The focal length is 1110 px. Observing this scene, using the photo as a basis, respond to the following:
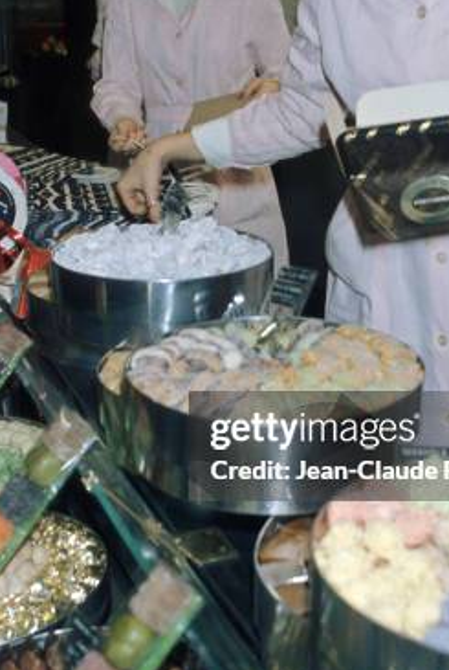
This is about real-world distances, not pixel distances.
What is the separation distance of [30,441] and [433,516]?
38.2 inches

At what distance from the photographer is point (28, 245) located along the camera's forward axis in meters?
2.29

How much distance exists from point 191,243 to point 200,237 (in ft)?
0.12

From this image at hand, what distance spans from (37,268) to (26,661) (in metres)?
0.99

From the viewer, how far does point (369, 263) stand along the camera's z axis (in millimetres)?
2256

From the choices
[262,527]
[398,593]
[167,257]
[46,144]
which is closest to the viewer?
[398,593]

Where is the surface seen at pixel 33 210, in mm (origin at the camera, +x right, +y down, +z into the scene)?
(-458, -300, 2665)

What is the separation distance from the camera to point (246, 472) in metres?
1.35

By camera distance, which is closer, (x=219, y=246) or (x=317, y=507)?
(x=317, y=507)

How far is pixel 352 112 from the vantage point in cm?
224

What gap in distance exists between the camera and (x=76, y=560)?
1.64 meters

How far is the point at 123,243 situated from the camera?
2093mm

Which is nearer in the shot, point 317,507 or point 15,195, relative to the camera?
point 317,507

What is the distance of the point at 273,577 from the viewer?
46.2 inches

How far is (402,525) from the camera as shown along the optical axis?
115 cm

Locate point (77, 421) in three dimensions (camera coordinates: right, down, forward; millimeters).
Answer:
(-166, 97, 1272)

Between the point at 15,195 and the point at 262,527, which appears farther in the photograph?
the point at 15,195

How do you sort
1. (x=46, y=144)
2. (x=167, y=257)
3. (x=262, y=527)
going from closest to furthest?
(x=262, y=527), (x=167, y=257), (x=46, y=144)

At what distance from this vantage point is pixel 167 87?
3938 millimetres

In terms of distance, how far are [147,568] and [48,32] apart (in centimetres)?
1042

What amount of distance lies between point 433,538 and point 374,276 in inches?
45.5

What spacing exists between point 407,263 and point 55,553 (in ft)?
3.12

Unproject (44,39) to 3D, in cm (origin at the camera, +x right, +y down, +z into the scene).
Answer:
(-174, -285, 1062)
